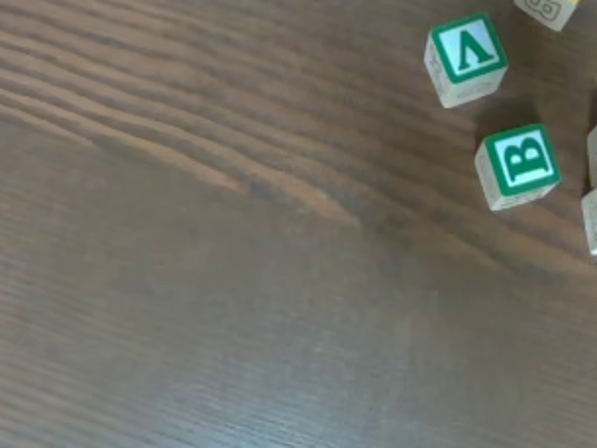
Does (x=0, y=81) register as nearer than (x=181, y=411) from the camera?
No

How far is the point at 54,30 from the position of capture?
0.356 meters

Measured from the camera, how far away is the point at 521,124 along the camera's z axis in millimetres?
319

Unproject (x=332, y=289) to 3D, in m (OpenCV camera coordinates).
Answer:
(0.018, 0.032, 0.314)

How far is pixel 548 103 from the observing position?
32.0 cm

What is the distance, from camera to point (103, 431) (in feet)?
1.029

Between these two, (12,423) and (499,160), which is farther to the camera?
(12,423)

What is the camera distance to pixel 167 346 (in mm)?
318

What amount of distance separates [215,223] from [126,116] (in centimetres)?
7.0

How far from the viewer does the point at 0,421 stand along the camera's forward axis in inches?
12.59

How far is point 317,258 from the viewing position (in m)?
0.318

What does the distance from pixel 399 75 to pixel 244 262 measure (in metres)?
0.124

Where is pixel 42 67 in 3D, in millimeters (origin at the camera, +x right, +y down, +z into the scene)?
(-125, -77, 353)

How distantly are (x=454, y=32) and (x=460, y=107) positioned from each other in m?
0.040

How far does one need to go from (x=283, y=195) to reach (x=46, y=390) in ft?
0.476

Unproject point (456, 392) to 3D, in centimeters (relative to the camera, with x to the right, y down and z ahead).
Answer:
(7.7, 8.1, 29.7)

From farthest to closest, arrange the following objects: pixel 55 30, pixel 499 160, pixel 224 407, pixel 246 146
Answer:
pixel 55 30, pixel 246 146, pixel 224 407, pixel 499 160

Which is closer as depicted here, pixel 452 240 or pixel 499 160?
pixel 499 160

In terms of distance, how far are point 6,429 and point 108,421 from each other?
0.047 metres

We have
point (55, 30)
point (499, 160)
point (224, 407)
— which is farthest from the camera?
point (55, 30)

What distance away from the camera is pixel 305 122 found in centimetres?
33.2

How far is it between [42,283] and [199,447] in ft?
0.358

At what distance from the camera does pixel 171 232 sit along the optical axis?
0.329m
